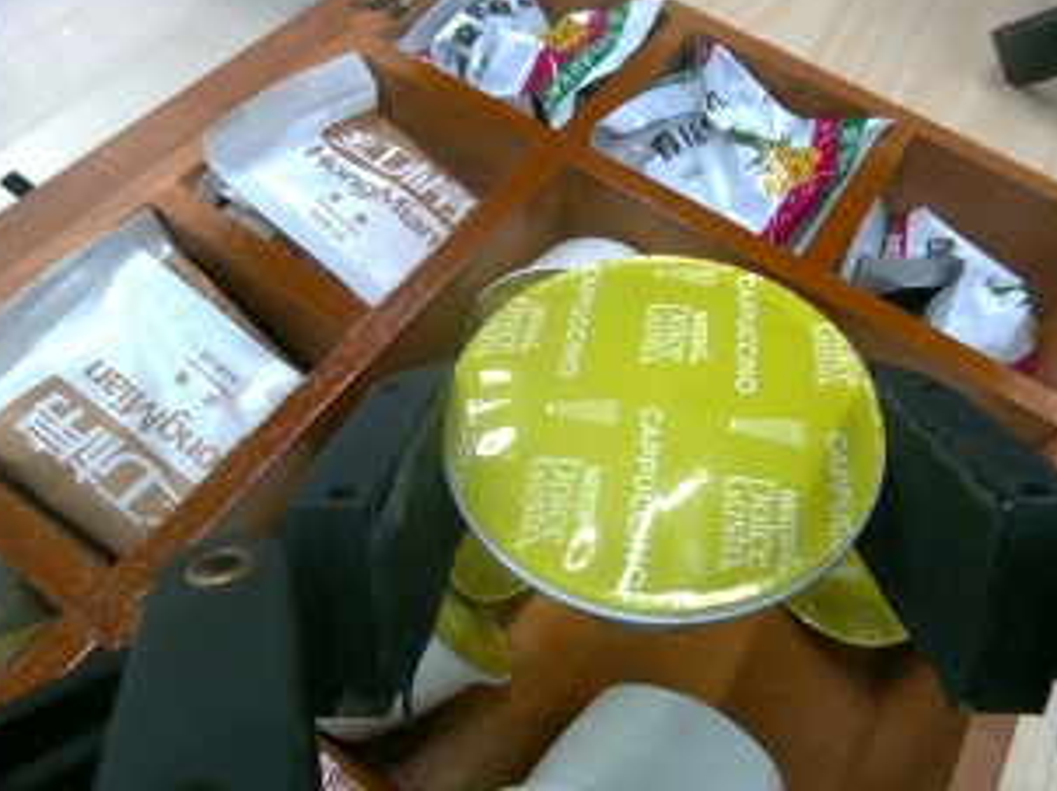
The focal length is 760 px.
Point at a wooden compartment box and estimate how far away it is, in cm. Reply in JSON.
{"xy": [841, 708], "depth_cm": 16.4}
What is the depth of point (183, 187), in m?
0.159
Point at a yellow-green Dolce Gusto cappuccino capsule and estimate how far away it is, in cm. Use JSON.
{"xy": [666, 446], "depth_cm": 8.8}
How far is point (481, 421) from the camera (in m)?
0.093
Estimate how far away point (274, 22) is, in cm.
26.1
